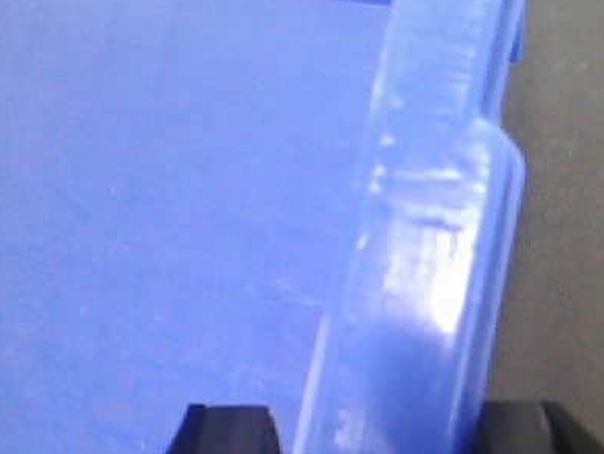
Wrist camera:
distance from camera to pixel 372,305?
(1) 198 mm
(2) 141 mm
(3) 100 mm
Answer: 3
distance from camera to pixel 366,139?
(1) 108 mm
(2) 154 mm
Answer: 1
distance from camera to pixel 73,113?
(1) 623 mm
(2) 302 mm
Answer: 2
